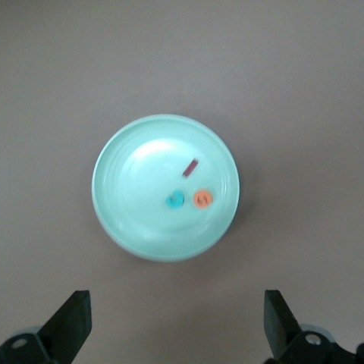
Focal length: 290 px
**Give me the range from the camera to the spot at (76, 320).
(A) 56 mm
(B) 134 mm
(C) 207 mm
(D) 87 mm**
B

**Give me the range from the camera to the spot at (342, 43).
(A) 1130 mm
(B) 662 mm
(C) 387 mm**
C

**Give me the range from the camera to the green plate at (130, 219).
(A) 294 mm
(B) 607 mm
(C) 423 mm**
C

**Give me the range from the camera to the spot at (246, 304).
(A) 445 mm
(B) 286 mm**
A

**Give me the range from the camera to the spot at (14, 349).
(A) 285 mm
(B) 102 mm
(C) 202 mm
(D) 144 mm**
B

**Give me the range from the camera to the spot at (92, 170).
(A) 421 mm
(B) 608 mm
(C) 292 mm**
A

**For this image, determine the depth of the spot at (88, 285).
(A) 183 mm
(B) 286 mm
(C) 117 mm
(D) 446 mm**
D

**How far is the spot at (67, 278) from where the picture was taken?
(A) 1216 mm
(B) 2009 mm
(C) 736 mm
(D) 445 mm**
D

